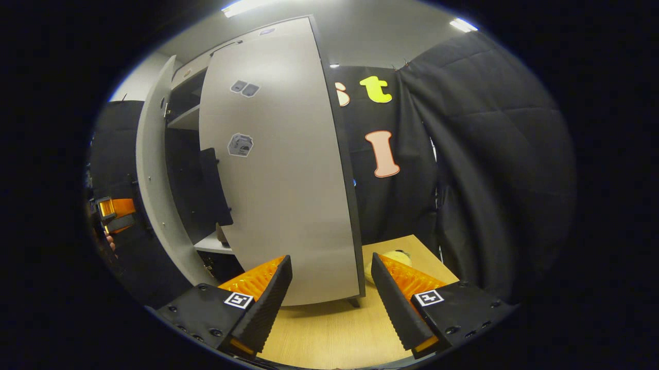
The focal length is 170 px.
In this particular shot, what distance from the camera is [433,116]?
73.7 centimetres

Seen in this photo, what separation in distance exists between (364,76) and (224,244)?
1297 millimetres

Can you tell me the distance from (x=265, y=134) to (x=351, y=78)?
3.267 ft

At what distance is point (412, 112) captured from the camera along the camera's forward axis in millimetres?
881

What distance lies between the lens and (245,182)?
24.6cm

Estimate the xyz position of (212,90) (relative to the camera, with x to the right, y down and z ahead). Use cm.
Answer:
(-22.3, -21.1, 19.4)

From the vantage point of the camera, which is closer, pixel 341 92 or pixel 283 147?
pixel 283 147

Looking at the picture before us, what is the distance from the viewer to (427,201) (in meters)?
0.894

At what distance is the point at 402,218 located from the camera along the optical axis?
0.952 m

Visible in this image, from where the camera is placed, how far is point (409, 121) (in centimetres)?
89.9

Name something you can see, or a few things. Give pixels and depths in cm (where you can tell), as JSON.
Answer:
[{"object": "light wooden table", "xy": [329, 334]}, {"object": "white shelf", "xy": [211, 244], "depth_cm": 37.6}]

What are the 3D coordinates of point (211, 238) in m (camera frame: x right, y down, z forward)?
(-0.395, 0.189, 0.418)

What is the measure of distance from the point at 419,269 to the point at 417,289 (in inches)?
24.97

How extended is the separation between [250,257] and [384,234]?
0.878 metres

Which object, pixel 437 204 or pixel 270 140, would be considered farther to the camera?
pixel 437 204

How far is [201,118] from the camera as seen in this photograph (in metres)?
0.202

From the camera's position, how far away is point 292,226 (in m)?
0.277
